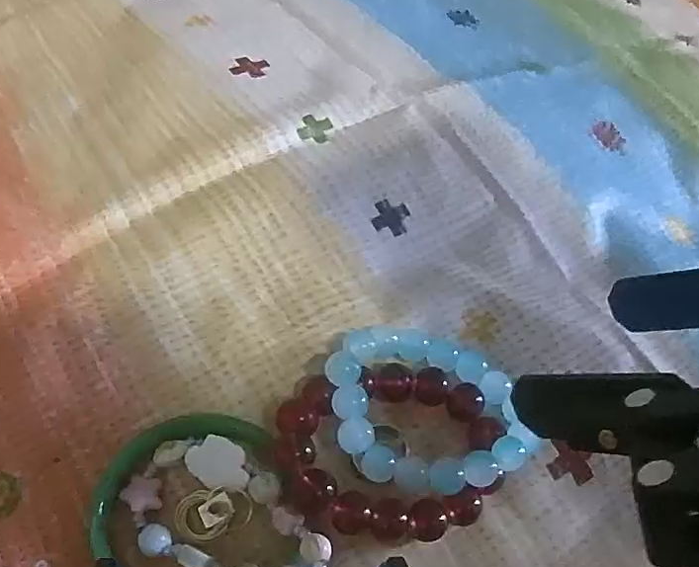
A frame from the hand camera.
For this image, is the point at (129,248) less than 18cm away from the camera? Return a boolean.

False

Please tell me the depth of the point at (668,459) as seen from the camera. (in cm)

9

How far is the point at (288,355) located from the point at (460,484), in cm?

7

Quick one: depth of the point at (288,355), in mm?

209

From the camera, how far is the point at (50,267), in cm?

22

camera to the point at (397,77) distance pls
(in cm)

30

